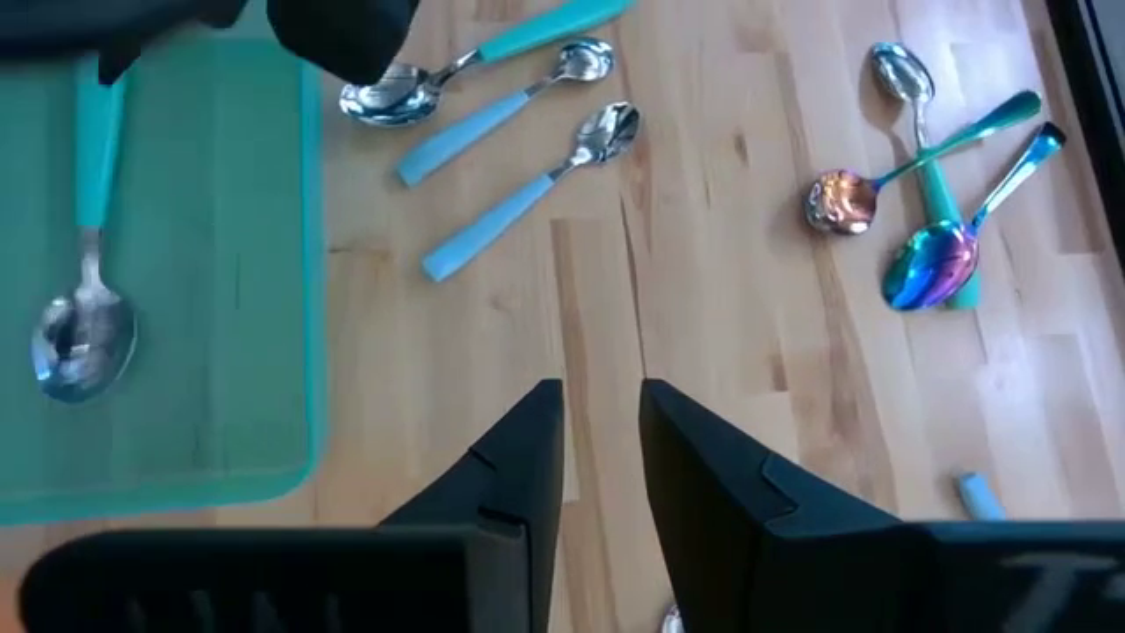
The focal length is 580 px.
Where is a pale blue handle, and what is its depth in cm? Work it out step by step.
Pixel: (466, 245)
Endpoints: (427, 275), (551, 179)
Size in pixels = √((551 - 427)² + (275 - 179)²) = 157 px
True size ≈ 8.9 cm
Depth = focal length · true size / size in pixels = 580 · 8.9 / 157 = 32.9 cm
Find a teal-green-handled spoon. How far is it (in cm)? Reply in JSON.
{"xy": [841, 196], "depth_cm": 35.2}
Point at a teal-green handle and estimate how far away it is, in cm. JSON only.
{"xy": [99, 99], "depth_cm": 28.7}
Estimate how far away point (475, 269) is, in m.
0.31
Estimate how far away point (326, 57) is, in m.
0.19
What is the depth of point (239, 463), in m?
0.27
